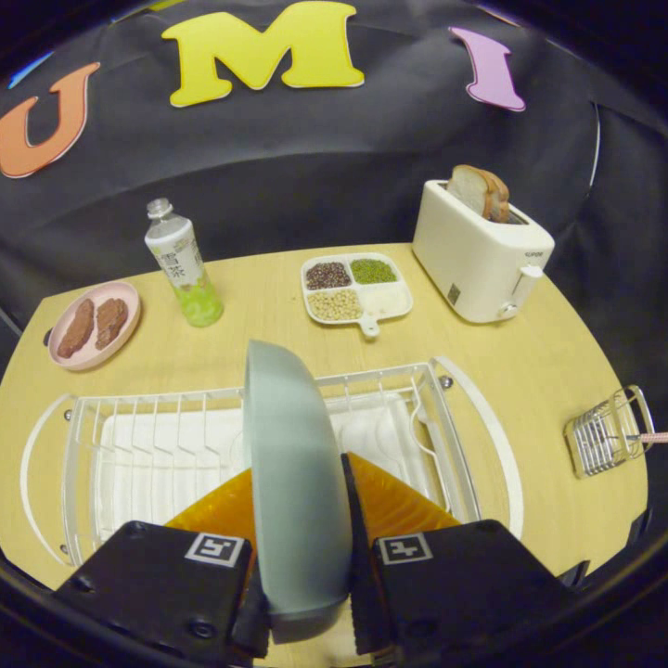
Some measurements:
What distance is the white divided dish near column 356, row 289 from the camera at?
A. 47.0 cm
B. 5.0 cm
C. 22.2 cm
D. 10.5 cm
A.
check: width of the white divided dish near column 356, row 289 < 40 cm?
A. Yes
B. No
A.
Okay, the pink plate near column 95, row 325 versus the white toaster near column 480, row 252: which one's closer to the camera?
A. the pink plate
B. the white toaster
B.
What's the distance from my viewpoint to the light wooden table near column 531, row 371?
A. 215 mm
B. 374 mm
B.
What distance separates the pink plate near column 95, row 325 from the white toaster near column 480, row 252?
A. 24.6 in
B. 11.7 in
A.
